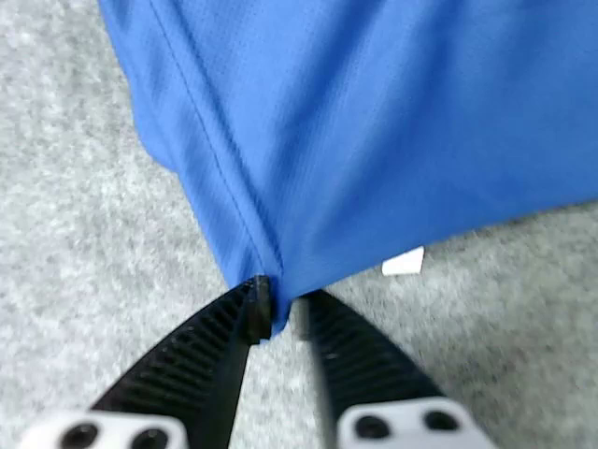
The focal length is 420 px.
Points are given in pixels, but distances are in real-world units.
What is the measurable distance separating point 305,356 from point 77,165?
0.360 ft

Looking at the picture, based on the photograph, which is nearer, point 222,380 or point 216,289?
point 222,380

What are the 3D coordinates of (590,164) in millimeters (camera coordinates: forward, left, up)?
(134, -95, 17)

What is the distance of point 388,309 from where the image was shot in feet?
0.521

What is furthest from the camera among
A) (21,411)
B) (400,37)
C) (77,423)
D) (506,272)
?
(21,411)

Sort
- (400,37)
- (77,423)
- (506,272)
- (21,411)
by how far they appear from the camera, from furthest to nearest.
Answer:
(21,411), (506,272), (400,37), (77,423)

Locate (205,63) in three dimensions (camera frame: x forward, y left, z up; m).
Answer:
(0.136, 0.026, 0.050)

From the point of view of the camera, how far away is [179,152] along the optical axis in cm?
14.1

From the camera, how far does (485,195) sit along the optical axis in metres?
0.138

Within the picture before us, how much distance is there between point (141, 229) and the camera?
0.157 m

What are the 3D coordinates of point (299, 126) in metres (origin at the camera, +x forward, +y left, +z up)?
(0.137, -0.004, 0.030)

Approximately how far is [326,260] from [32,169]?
110 mm

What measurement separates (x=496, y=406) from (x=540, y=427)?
2.1cm

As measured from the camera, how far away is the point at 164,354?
0.305 ft

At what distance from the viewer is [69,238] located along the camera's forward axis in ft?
0.524

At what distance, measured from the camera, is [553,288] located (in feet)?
0.497

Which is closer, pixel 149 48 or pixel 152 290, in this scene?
pixel 149 48

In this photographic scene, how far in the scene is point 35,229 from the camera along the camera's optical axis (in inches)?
6.27

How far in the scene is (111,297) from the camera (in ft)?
0.544

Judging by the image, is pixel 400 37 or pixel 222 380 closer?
pixel 222 380

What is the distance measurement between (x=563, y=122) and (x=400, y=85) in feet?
0.175

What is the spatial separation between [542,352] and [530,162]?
0.073 m
